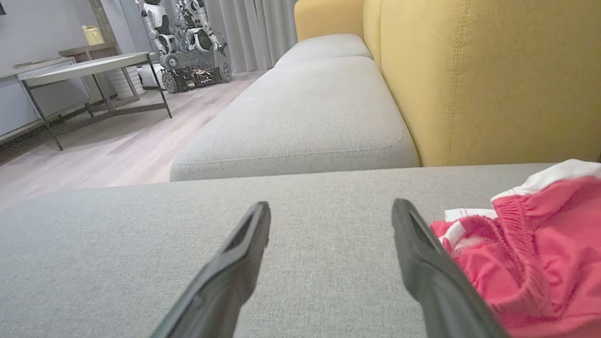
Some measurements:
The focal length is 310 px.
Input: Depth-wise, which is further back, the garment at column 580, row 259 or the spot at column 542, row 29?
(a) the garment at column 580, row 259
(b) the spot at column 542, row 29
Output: b
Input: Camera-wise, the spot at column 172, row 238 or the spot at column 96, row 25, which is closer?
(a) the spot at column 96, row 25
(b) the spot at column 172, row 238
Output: b
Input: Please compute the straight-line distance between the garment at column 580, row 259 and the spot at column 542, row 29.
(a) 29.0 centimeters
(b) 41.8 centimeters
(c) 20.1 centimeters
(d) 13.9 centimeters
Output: b
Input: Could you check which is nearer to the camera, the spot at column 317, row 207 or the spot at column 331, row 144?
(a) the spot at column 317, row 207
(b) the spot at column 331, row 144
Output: a
